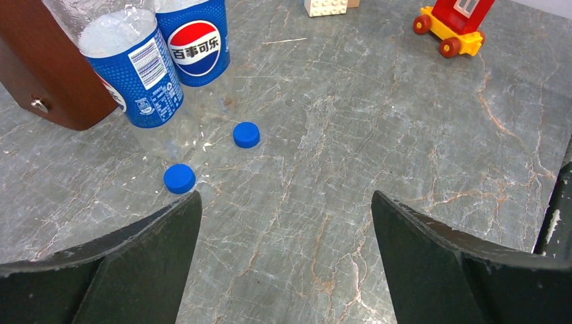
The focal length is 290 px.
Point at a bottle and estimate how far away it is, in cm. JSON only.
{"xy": [110, 27], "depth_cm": 18.9}
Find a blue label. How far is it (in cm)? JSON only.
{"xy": [137, 75], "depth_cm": 22.1}
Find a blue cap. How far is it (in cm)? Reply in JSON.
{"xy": [179, 179], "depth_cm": 29.5}
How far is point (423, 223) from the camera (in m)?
0.101
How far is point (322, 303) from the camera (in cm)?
24.5
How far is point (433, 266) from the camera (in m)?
0.087
